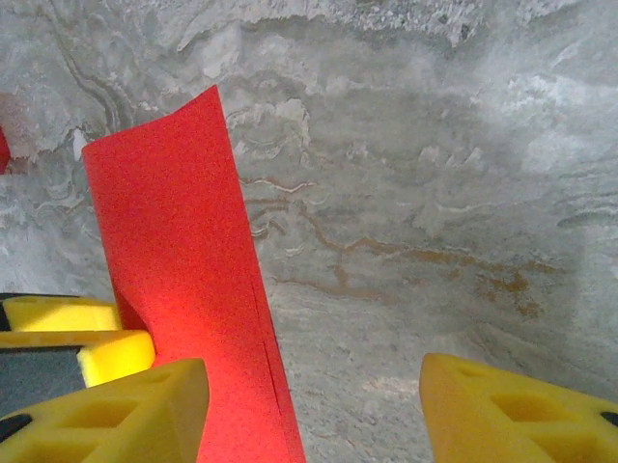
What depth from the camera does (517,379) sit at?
0.075 m

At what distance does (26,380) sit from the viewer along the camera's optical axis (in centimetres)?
13.1

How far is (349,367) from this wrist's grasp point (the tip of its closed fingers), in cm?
3.9

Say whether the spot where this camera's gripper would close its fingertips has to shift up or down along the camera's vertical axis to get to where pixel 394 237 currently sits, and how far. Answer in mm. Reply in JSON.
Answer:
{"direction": "up", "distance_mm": 34}

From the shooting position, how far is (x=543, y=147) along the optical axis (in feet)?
0.283

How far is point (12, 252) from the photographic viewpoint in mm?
336

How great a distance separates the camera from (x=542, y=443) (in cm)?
5.8

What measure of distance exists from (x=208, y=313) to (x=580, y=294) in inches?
5.44

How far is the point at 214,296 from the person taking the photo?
165 millimetres

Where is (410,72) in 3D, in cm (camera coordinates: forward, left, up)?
(10.2, -2.7, 4.3)

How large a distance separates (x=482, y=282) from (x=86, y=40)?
231 millimetres

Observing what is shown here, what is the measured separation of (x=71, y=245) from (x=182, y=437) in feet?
0.735

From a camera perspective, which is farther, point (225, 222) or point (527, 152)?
point (225, 222)

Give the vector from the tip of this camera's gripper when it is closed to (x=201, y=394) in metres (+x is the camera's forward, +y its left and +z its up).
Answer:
(-0.003, 0.027, -0.004)

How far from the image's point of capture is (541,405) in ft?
0.229

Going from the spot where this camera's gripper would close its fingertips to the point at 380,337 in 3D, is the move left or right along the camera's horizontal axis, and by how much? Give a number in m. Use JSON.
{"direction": "right", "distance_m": 0.021}

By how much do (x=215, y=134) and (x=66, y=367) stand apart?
10.4 cm

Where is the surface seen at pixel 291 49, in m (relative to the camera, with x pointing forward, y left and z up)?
(0.125, 0.006, 0.061)

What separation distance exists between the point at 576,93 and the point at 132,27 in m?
0.184

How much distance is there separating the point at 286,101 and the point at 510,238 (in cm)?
8.2

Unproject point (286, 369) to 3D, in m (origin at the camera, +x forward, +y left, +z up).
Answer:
(0.147, 0.009, -0.054)

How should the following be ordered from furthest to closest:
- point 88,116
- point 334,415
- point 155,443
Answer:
1. point 88,116
2. point 334,415
3. point 155,443

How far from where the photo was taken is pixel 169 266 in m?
0.181

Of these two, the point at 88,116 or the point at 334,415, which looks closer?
the point at 334,415

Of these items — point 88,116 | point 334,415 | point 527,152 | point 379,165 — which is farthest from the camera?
point 88,116

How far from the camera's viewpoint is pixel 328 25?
11.5 cm

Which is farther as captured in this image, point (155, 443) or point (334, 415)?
point (334, 415)
